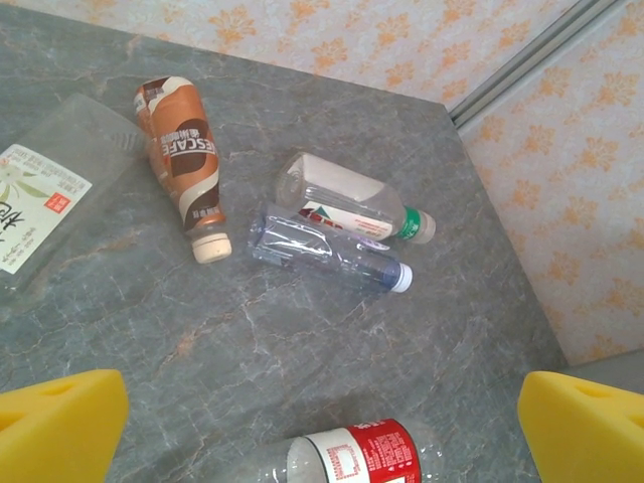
What's your best estimate of how long the brown bottle @ 183,151 is? Report lengths in cm. 17
is the brown bottle @ 183,151 thinner than 3 cm across
True or false? false
need distance the brown bottle @ 183,151 to the flat white-labelled bottle @ 45,191
Report lengths in cm. 11
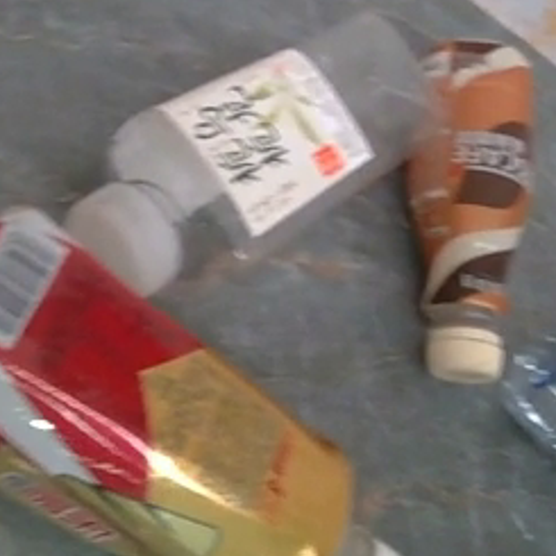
What's your best estimate of how long the brown-labelled bottle @ 470,191 is? Report lengths in cm. 17
is the brown-labelled bottle @ 470,191 thinner than 8 cm across
True or false? true
need distance the brown-labelled bottle @ 470,191 to the white-labelled bottle @ 259,144
Report lengths in cm. 13
